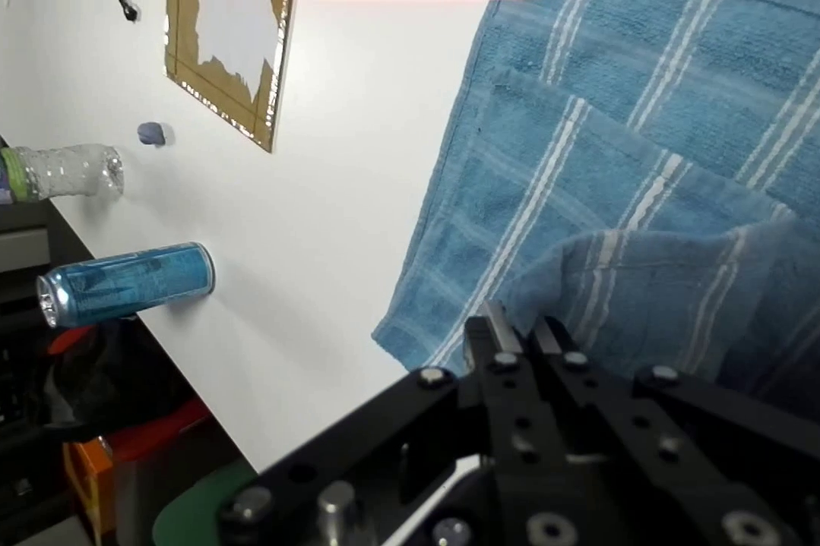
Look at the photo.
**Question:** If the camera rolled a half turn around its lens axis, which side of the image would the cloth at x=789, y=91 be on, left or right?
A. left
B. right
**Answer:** A

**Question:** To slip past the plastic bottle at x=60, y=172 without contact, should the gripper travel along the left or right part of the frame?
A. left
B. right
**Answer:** B

